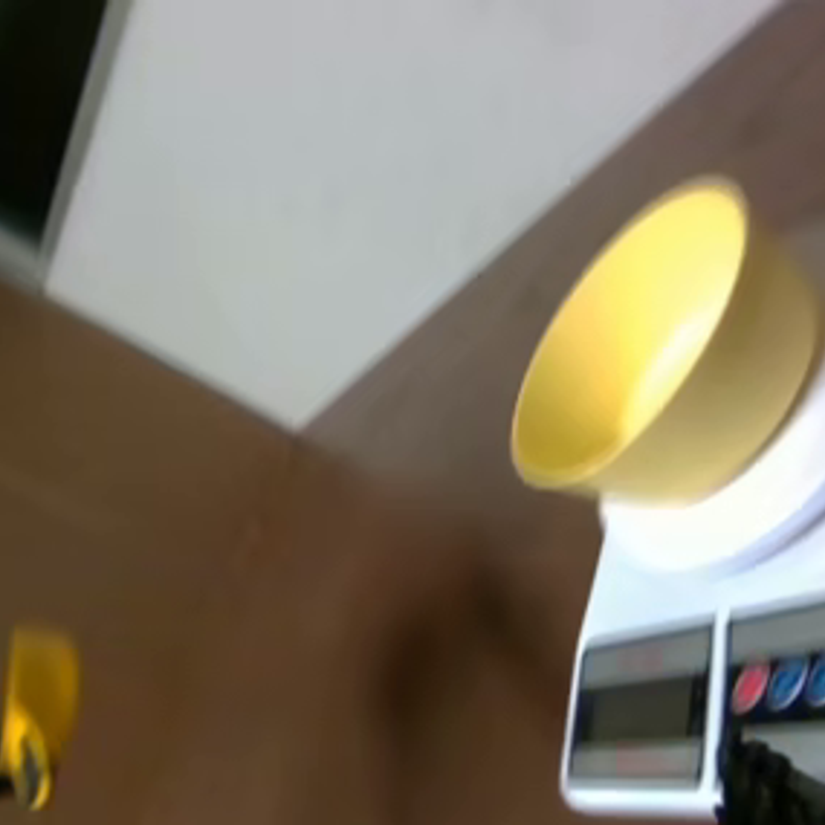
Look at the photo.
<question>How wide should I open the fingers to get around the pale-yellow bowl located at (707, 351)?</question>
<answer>103 millimeters.</answer>
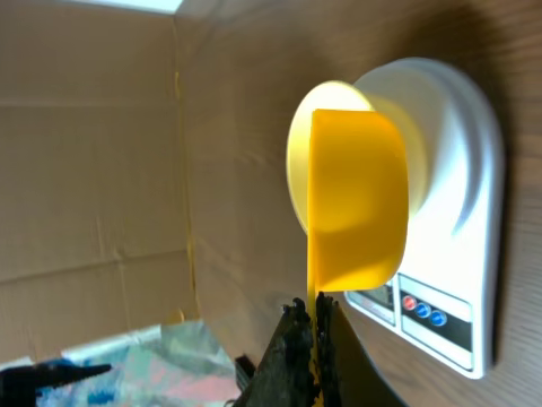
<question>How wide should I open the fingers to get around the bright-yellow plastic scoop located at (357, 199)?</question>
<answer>31 millimeters.</answer>
